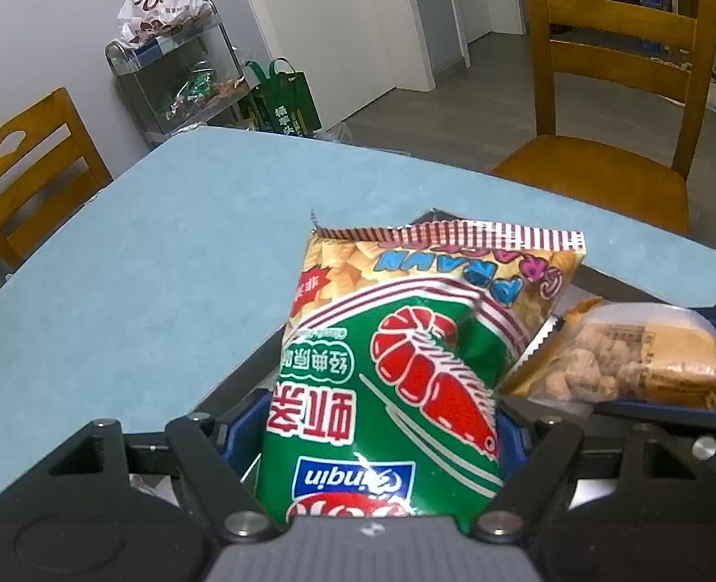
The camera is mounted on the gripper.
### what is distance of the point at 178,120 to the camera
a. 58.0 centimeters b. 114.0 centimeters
b

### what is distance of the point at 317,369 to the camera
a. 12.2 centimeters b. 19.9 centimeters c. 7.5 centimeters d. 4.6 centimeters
a

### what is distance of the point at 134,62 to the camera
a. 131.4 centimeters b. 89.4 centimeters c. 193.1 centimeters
b

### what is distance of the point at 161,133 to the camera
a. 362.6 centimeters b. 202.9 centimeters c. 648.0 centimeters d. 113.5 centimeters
d

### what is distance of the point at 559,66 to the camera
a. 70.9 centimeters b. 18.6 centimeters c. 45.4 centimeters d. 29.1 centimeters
a

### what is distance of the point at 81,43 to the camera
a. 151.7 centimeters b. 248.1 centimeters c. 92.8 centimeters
c

